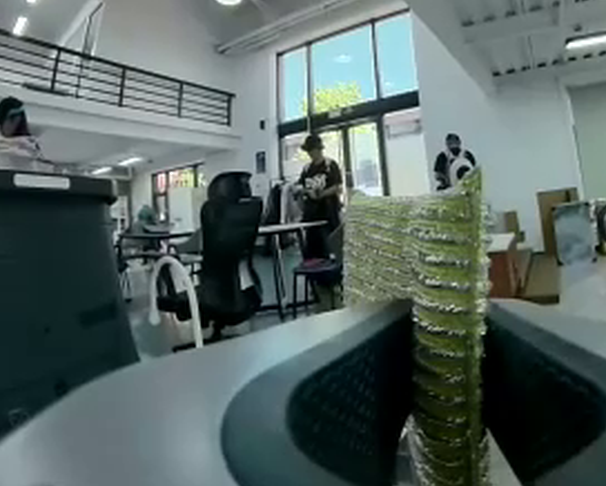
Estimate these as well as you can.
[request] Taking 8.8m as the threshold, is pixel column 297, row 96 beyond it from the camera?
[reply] Nope
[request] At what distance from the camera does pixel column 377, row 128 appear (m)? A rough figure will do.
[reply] 5.5m
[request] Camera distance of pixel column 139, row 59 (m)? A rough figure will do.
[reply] 5.6m
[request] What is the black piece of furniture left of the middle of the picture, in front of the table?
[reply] An office chair
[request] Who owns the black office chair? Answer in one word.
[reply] Unknown
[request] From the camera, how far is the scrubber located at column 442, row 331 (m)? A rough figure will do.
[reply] 0.1m
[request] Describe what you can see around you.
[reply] I'm in a bright, high-ceilinged room with white walls, large windows and a railed balcony on the upper level. A ribbed yellow-green item with silvery strands is right in front of me, between dark gripper fingers. Further back there are a few people, a black office chair and some tables.
